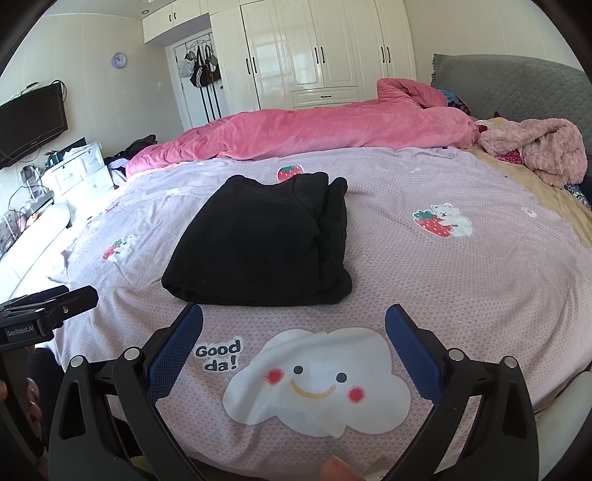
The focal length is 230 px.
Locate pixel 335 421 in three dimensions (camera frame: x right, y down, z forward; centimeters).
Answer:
(2.9, 12.5, 12.1)

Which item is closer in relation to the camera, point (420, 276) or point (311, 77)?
point (420, 276)

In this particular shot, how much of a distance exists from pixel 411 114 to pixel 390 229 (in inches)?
19.90

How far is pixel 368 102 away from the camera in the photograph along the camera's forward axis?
117.8 centimetres

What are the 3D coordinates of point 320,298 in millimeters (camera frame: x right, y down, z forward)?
(24, 50, 202)

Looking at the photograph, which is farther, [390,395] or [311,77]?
[311,77]

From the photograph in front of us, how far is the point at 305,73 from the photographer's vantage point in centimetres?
211.0

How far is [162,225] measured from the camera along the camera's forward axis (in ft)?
1.349

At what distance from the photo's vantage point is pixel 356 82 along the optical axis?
213.0 centimetres

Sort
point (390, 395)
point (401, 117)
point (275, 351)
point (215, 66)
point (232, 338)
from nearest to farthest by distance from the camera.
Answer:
point (390, 395), point (275, 351), point (232, 338), point (401, 117), point (215, 66)

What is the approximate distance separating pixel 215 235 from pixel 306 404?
7.63 inches

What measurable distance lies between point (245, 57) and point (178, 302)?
2896 mm

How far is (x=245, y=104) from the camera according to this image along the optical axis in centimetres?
236.6

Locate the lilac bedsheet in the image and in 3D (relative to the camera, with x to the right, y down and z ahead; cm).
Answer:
(444,281), at (15.5, 3.9, 19.6)

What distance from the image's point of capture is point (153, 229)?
40.8cm

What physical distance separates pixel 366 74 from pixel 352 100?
38.8 cm

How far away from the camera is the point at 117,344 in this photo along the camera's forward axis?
0.187 metres

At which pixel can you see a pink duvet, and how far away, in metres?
(296,133), 0.551 metres

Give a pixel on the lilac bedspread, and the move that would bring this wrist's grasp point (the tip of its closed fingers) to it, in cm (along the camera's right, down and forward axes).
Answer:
(425, 266), offset (14.3, -1.1, 9.0)

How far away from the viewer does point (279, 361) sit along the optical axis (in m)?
0.164
